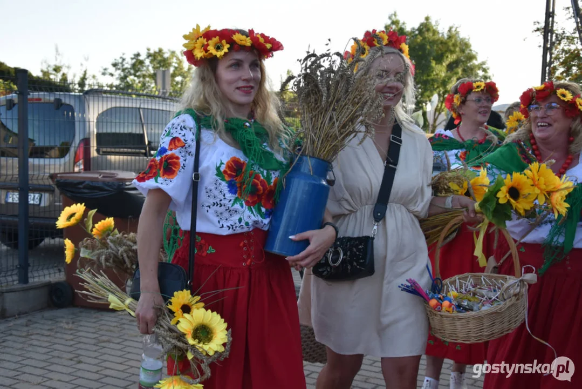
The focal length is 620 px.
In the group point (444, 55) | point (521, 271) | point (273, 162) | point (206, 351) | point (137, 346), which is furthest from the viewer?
point (444, 55)

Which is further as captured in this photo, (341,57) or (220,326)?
(341,57)

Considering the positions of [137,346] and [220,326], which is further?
[137,346]

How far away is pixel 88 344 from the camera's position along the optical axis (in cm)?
529

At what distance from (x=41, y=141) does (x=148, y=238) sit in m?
4.81

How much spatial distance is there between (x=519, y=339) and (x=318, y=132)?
5.46 feet

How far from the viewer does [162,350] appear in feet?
7.93

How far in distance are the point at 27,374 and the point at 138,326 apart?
261 centimetres

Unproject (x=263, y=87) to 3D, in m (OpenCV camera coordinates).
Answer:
(-0.13, -0.52, 3.01)

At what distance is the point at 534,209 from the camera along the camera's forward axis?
303cm

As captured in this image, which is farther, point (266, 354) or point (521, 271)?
point (521, 271)

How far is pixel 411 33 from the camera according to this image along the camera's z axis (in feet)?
100

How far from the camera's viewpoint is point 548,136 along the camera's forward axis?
359 centimetres

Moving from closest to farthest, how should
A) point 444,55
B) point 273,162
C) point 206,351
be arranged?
point 206,351
point 273,162
point 444,55

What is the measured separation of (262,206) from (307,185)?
23 cm

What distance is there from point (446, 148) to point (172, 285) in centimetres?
333

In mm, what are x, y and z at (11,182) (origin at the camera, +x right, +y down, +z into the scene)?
(-2893, -120, 6406)

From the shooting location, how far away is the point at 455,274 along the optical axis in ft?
14.9

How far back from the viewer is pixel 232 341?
262cm

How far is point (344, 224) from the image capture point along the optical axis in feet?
10.5

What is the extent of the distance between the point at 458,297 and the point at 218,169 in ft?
4.41

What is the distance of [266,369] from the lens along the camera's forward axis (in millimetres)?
2668

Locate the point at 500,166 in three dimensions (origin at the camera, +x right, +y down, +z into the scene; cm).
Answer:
(120, -16, 354)
